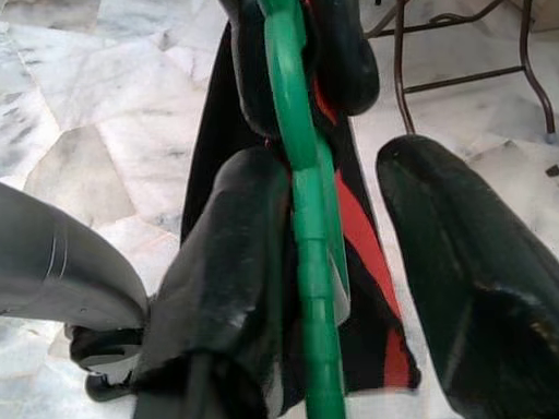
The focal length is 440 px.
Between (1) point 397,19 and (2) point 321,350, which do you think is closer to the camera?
(2) point 321,350

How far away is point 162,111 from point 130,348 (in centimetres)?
82.2

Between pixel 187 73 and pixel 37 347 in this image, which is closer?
pixel 37 347

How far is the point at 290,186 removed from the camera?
0.270 ft

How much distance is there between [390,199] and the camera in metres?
0.088

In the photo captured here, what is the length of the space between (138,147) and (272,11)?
1.088 metres

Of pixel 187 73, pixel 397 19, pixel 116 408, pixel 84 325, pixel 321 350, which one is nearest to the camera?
pixel 321 350

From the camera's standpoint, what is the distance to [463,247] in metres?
0.062

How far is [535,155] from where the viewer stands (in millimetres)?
1152

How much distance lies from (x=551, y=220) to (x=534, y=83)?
39.2 cm

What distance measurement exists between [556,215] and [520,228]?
1166mm

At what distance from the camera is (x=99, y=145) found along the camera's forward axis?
43.23 inches

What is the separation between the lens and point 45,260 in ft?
1.105

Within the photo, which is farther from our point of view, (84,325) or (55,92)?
(55,92)

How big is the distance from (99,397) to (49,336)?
0.167 metres

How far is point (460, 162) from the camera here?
0.265 feet

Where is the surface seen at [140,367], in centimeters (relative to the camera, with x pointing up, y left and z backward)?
(-2.5, 2.2, -7.1)

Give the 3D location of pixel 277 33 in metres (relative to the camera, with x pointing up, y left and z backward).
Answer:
(0.032, 0.000, -0.078)

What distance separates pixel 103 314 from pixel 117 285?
0.104 feet

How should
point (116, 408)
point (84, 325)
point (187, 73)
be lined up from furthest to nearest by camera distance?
1. point (187, 73)
2. point (116, 408)
3. point (84, 325)

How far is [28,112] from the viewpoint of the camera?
1146mm

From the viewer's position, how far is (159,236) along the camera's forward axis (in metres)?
0.969

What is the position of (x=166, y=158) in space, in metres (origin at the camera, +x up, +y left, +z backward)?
(0.126, 0.279, -1.087)
